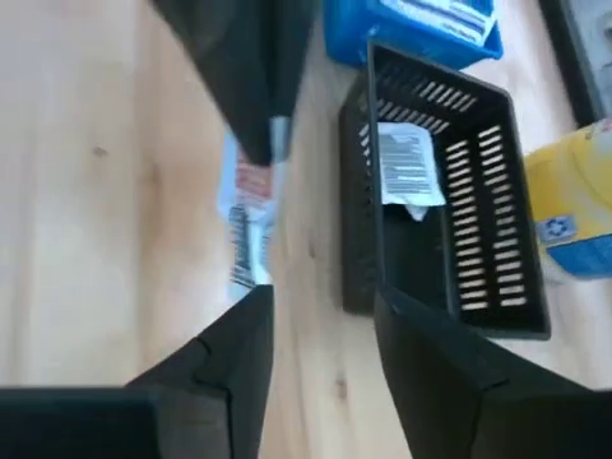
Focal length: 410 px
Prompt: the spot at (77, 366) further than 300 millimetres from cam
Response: nope

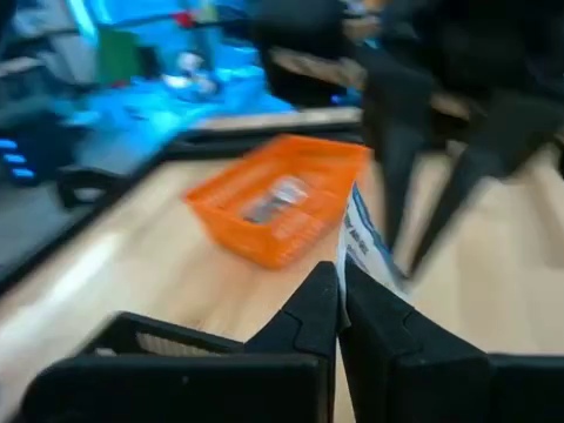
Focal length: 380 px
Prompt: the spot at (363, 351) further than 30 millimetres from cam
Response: yep

